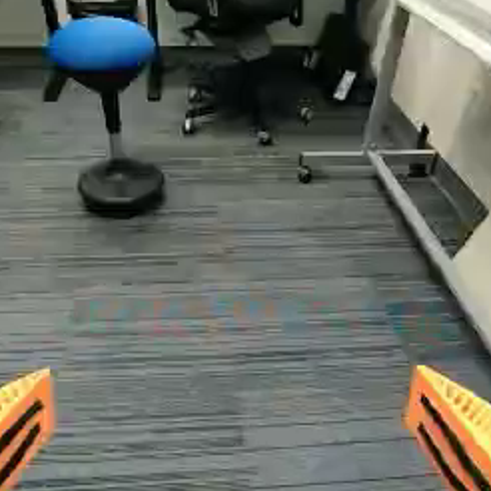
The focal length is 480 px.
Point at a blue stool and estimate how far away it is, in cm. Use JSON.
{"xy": [102, 52], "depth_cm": 135.6}
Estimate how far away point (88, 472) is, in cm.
102.3
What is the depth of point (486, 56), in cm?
105.7
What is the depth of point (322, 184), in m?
1.917
